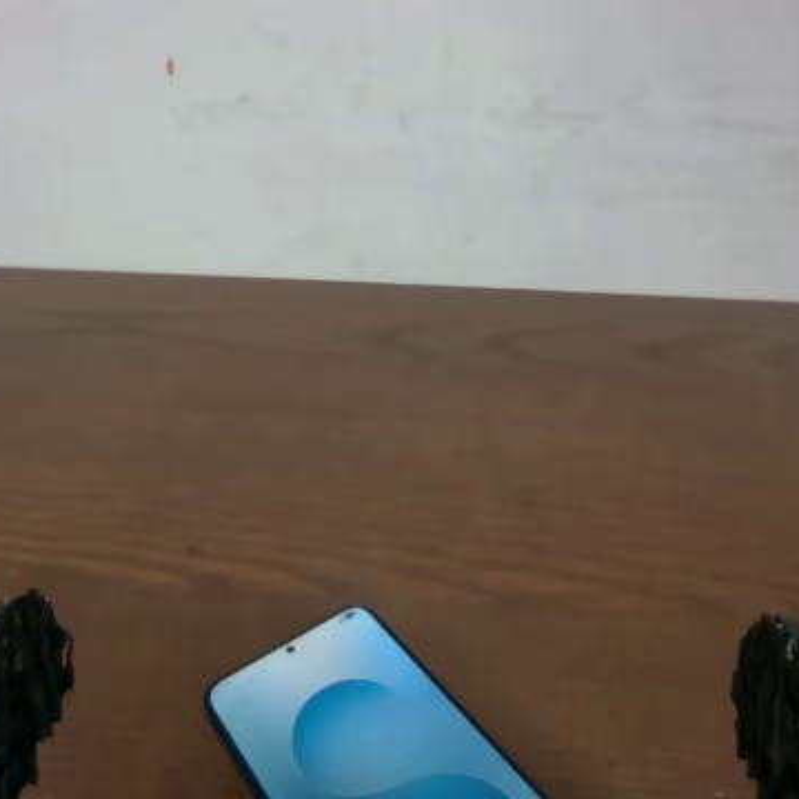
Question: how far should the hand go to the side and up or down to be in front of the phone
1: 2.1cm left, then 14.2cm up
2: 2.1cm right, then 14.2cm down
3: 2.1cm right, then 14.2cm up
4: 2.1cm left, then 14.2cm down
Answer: 4

